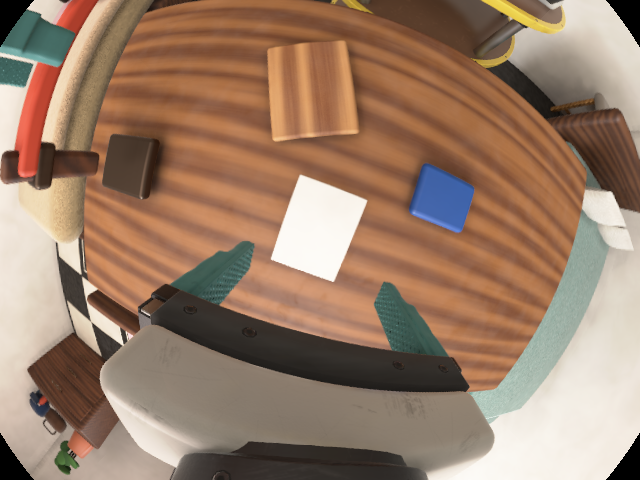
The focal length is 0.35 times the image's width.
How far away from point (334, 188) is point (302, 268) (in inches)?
4.88

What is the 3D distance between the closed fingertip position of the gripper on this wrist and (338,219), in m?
0.143

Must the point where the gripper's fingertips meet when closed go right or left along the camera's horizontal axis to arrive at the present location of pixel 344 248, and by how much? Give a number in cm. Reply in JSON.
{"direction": "right", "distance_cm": 3.8}

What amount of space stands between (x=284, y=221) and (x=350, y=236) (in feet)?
0.313

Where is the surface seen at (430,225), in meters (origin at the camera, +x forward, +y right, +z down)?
(0.314, 0.168, -0.022)

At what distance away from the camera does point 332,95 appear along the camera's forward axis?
26.2 centimetres

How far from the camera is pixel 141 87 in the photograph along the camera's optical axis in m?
0.258

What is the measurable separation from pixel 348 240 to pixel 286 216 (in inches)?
3.69

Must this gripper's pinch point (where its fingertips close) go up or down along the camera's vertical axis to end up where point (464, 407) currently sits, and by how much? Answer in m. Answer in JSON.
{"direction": "down", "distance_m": 0.022}

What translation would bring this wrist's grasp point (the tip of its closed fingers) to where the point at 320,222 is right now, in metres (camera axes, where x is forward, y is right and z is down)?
(0.129, 0.004, -0.054)

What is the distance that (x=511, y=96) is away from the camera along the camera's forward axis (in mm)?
253

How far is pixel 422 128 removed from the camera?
11.05 inches

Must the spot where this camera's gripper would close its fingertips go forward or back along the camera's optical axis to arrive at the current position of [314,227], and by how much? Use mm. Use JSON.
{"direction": "forward", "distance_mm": 131}

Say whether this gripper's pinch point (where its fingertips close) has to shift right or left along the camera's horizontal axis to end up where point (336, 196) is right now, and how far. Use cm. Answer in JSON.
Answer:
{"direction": "right", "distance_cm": 2.5}

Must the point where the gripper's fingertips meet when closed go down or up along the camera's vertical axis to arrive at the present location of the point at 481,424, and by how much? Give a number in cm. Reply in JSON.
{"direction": "down", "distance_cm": 2.5}

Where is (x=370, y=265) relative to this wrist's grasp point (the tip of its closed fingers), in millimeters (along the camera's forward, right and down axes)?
(146, 78, 8)

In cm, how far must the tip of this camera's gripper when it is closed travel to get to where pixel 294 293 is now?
17.1

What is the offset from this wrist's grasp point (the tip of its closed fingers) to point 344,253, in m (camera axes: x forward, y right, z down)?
(0.139, 0.038, -0.010)

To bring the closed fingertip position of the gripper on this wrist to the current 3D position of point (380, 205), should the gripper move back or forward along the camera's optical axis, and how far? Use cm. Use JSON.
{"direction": "forward", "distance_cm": 12.5}

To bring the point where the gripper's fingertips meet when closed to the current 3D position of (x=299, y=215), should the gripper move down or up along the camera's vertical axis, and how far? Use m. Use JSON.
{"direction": "up", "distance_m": 0.064}
